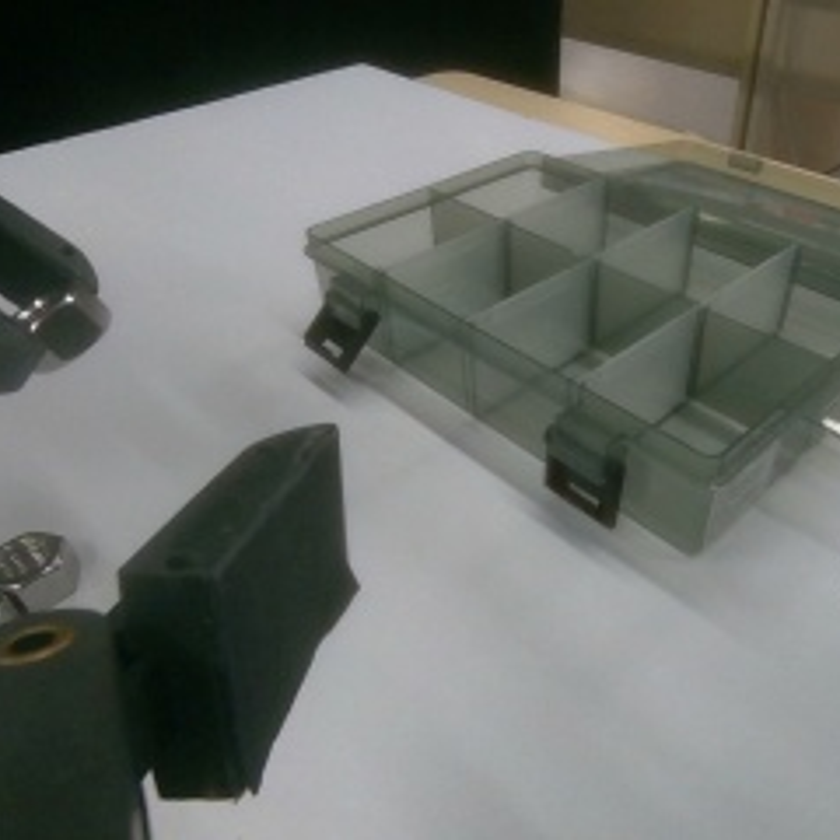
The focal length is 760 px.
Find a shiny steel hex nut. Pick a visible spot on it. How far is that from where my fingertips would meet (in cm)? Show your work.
Where the fingertips would meet: at (595, 465), depth ≈ 11.2 cm
Shiny steel hex nut: at (33, 568), depth ≈ 21.0 cm
Ahead = object depth − fingertip depth = 21.0 − 11.2 = 9.8 cm
Right of the fingertips ≈ -14.8 cm
Down from the fingertips ≈ 3.5 cm
Total distance = √(ahead² + right² + down²) = √(9.8² + (-14.8)² + 3.5²) = 18.1 cm
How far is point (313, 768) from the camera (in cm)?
17.9
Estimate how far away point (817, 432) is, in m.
0.244
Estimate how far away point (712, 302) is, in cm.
26.0
